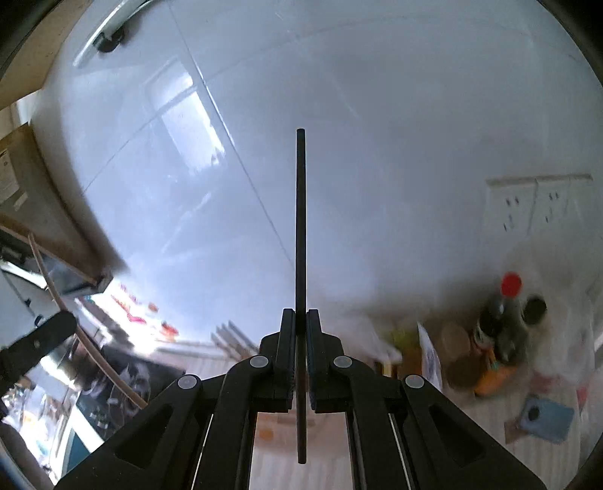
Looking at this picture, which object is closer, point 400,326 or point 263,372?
point 263,372

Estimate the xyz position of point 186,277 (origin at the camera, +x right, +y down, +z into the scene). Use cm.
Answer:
(-24.4, 4.2, 41.0)

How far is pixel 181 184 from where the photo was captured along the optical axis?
0.970 ft

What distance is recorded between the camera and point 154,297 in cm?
47.8

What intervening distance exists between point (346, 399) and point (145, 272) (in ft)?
1.739

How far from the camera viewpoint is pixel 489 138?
0.183 metres

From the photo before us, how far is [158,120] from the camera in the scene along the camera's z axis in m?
0.237

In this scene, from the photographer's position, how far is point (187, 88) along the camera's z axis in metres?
0.209

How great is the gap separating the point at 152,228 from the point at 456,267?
52.3 cm

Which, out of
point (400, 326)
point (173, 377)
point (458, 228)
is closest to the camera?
point (458, 228)

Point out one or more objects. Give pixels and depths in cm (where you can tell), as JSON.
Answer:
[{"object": "black chopstick", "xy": [300, 225]}, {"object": "tiled wall", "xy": [377, 113], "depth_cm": 20.9}]

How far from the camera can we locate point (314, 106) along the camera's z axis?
216 millimetres

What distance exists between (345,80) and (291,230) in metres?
0.209

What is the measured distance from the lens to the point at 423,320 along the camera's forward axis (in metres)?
0.381

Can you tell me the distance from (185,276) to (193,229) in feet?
0.393

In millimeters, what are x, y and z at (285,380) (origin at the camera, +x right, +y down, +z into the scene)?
(-8, 41, 69)

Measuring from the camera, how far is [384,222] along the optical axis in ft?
0.944
